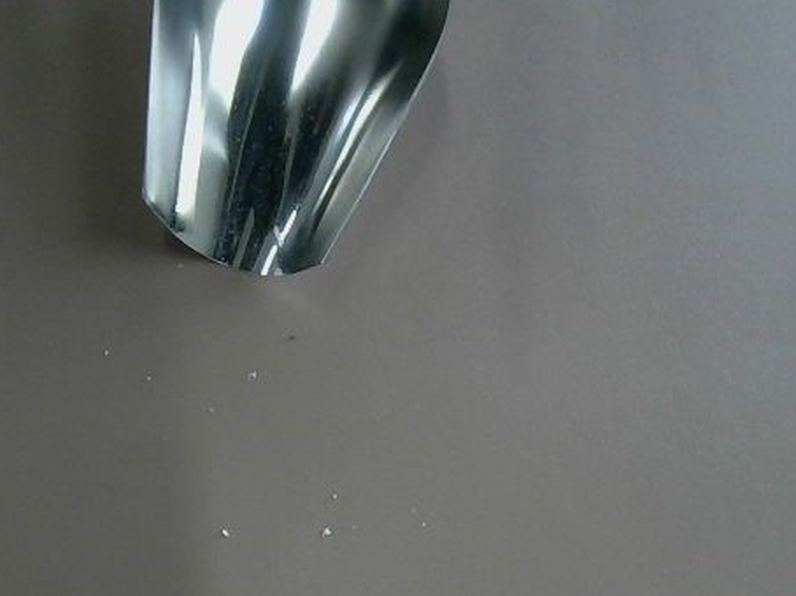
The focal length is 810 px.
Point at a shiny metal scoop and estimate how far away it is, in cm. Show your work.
Pixel: (293, 53)
Opposite edges: (150, 100), (406, 115)
Apparent size = √((406 − 150)² + (115 − 100)²) = 256 px
Actual size ≈ 8.7 cm
Depth = focal length × actual size / apparent size = 810 × 8.7 / 256 = 27.5 cm
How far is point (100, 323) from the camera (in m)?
0.308
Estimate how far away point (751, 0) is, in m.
0.313
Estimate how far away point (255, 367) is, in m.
0.312
